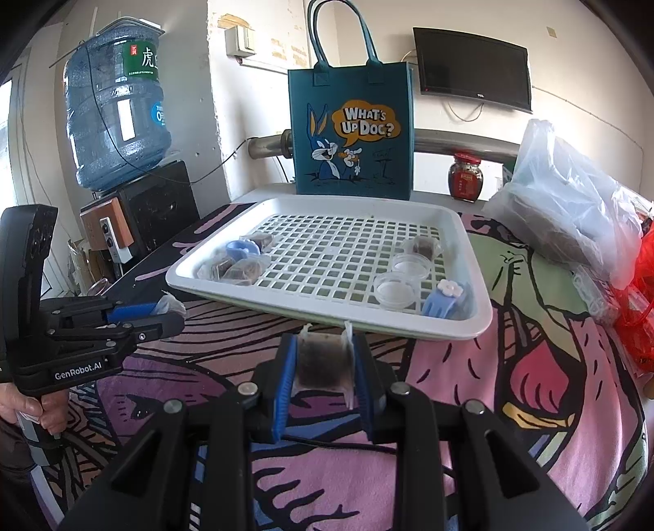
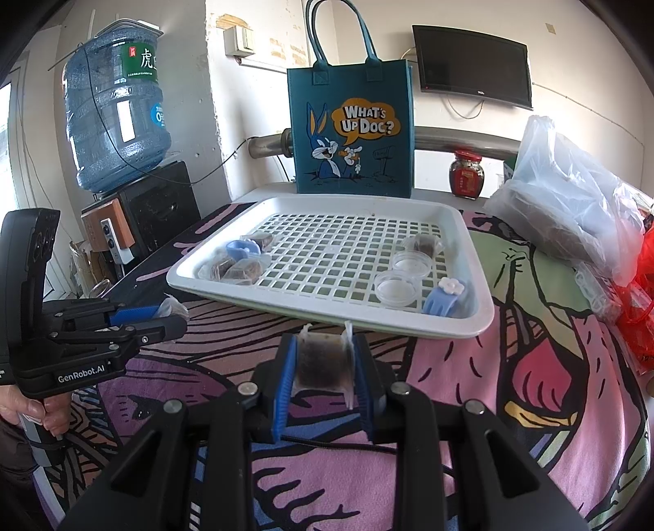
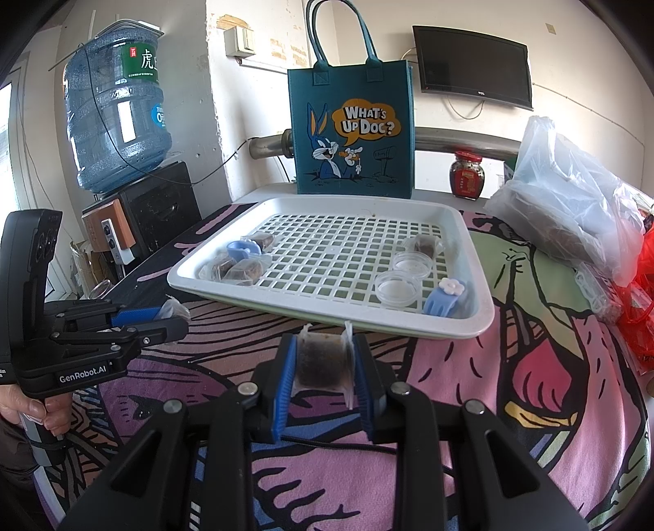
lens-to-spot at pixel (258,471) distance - 0.11 m.
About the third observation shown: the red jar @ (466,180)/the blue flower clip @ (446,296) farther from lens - The red jar.
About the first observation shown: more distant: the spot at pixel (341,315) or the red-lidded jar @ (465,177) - The red-lidded jar @ (465,177).
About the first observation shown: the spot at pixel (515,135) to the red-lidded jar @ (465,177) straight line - 1.30 m.
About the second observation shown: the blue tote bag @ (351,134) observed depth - 0.46 m.
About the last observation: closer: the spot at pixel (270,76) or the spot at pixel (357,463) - The spot at pixel (357,463).
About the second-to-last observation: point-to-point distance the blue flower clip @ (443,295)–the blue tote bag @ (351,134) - 0.41 m.
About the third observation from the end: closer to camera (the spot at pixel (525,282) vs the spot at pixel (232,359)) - The spot at pixel (232,359).
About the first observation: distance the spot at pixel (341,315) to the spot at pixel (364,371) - 0.08 m.
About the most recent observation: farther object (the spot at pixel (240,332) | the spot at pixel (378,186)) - The spot at pixel (378,186).
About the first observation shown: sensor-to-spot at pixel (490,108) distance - 1.03 m.
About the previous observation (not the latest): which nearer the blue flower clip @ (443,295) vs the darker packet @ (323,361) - The darker packet.
